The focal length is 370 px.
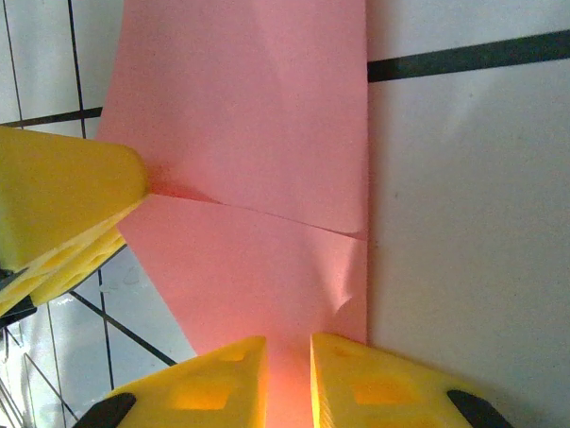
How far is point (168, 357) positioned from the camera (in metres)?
0.149

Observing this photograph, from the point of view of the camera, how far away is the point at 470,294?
0.067 meters

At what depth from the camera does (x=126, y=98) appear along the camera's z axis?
13.6cm

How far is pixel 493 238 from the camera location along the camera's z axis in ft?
0.209

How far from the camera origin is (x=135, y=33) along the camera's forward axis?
127mm

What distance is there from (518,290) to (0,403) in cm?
57.6

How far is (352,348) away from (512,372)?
30 millimetres

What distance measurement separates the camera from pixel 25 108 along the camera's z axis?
0.227 m

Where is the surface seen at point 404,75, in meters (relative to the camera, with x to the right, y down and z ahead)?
(0.022, -0.026, 0.070)

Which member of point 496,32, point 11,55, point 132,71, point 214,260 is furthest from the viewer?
point 11,55

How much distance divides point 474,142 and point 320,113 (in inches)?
1.29

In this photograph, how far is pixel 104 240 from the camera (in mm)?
119

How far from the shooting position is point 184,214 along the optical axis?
0.380 feet

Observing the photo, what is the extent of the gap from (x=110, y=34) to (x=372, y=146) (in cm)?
12.0

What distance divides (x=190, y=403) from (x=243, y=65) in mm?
80

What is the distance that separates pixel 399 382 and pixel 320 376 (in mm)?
15

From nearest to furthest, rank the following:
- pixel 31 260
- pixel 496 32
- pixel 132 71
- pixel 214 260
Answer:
pixel 496 32 → pixel 31 260 → pixel 214 260 → pixel 132 71

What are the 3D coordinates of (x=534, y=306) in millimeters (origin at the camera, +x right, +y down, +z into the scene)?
(41, 15, 61)

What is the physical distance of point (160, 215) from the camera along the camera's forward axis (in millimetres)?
120

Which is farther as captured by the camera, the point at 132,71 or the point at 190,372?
the point at 132,71

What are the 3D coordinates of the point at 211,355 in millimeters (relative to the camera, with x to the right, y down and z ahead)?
(-16, 30, 78)

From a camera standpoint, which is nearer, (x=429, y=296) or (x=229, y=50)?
(x=429, y=296)

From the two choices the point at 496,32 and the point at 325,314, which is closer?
the point at 496,32
